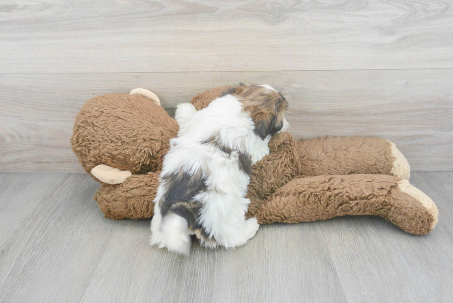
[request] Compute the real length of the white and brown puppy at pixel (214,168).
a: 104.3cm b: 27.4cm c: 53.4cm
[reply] b: 27.4cm
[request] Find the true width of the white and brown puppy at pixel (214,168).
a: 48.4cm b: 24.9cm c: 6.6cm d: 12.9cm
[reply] d: 12.9cm
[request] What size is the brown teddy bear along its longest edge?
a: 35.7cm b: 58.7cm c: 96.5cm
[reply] b: 58.7cm
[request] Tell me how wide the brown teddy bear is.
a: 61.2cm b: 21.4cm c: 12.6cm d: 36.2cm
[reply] b: 21.4cm
